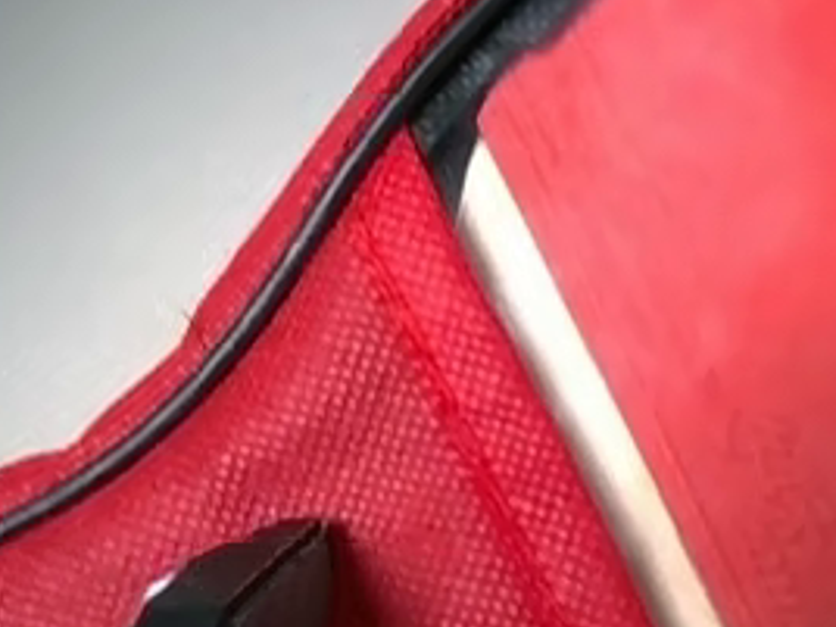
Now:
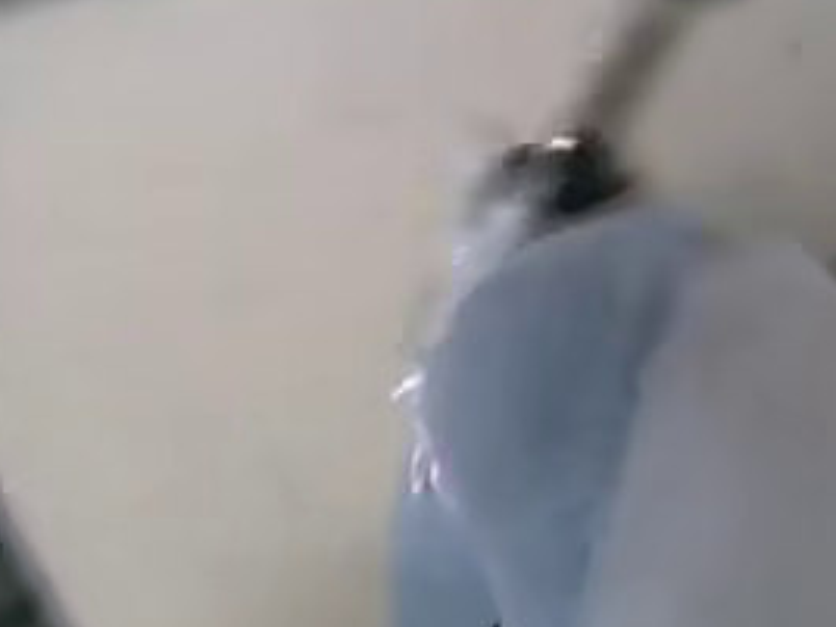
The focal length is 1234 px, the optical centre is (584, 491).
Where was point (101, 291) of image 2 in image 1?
out of view
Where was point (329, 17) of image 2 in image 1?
out of view
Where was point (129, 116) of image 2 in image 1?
out of view
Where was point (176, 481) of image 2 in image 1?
out of view
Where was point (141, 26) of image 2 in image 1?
out of view
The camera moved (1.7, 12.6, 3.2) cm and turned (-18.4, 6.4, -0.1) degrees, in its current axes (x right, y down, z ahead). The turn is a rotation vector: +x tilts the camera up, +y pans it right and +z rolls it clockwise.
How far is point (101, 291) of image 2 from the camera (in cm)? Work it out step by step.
Same point in image 1: out of view, so can't triangulate
Depth ≈ 12.4 cm
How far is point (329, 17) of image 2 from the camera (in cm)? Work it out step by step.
Same point in image 1: out of view, so can't triangulate
Depth ≈ 11.9 cm
